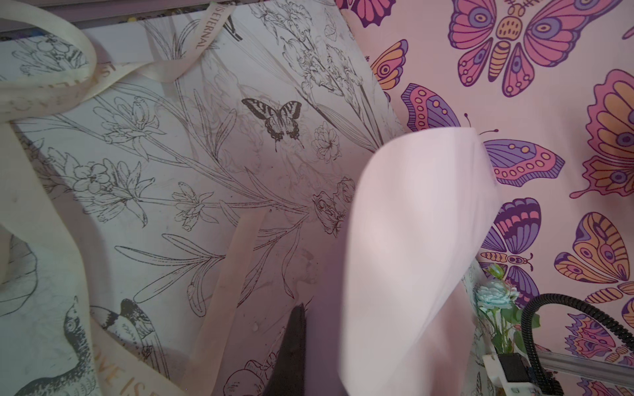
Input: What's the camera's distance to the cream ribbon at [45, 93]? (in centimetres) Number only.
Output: 14.8
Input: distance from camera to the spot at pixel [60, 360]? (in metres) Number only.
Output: 0.132
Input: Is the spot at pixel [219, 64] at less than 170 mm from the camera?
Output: no
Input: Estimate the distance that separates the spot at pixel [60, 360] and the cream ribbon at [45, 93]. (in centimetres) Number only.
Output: 15.9
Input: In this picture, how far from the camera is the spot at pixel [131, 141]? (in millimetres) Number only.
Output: 180
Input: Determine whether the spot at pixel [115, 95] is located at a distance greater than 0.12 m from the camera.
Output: yes
